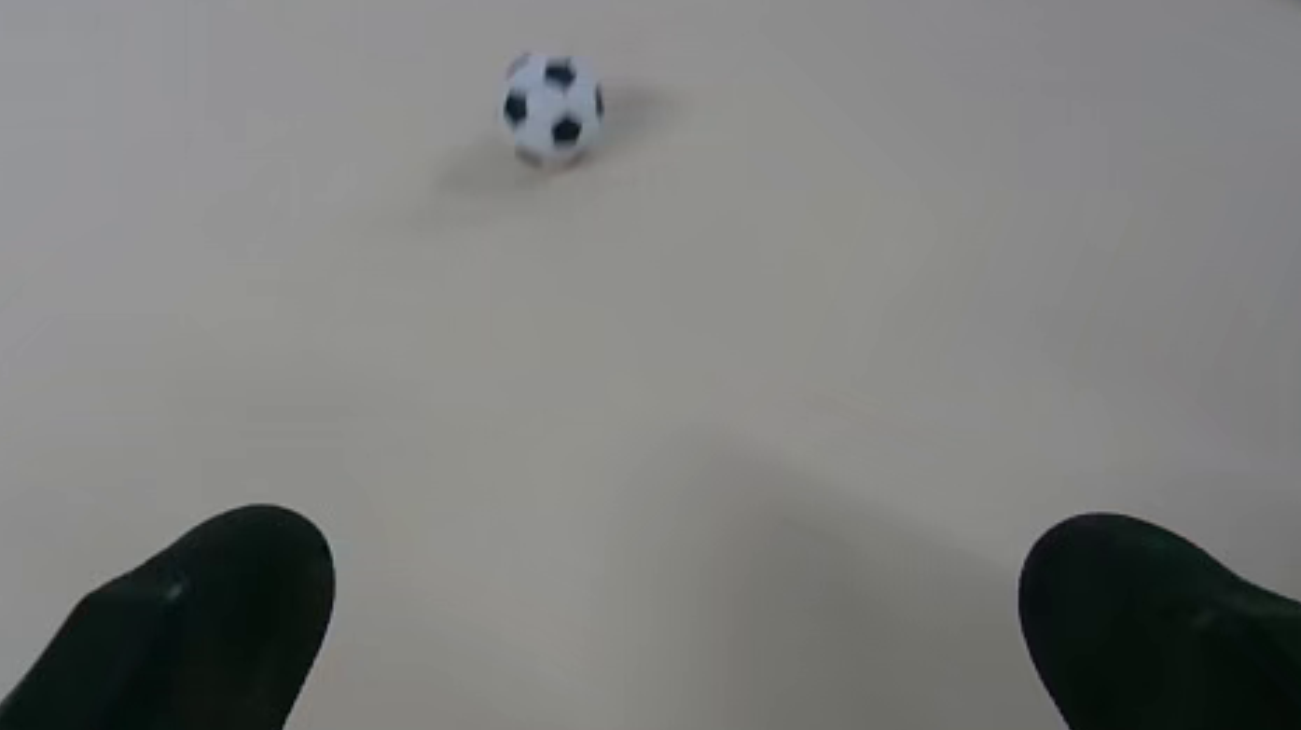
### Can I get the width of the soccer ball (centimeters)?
2.4

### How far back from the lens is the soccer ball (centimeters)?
24.9

